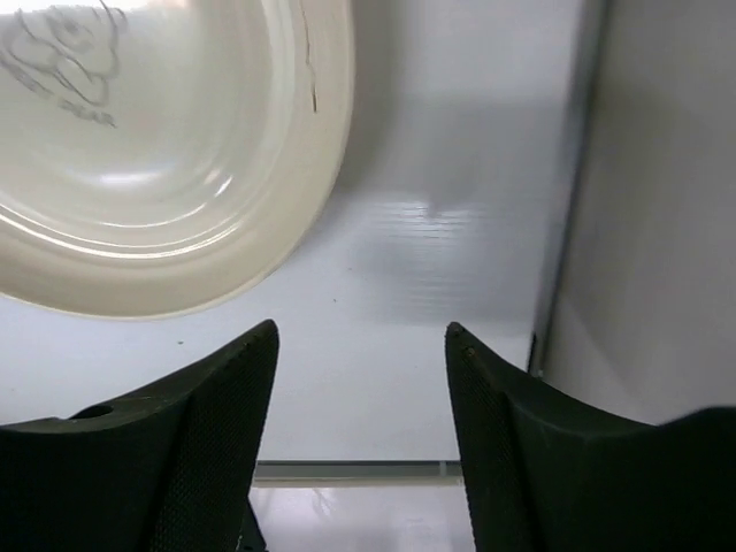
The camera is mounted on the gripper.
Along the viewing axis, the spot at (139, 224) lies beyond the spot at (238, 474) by 3 inches.
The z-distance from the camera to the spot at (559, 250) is 8 inches.
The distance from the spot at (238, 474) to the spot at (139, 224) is 5 inches.
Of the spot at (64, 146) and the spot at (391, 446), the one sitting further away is the spot at (391, 446).
